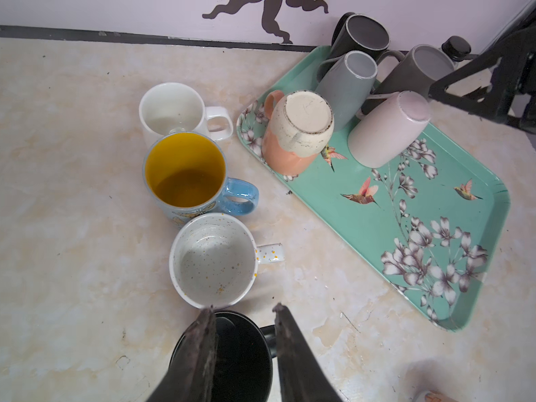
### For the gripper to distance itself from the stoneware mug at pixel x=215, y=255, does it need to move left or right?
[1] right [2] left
1

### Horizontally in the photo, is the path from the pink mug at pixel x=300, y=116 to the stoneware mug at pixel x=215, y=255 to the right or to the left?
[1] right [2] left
2

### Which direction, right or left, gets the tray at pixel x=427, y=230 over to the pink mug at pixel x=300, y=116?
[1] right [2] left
2

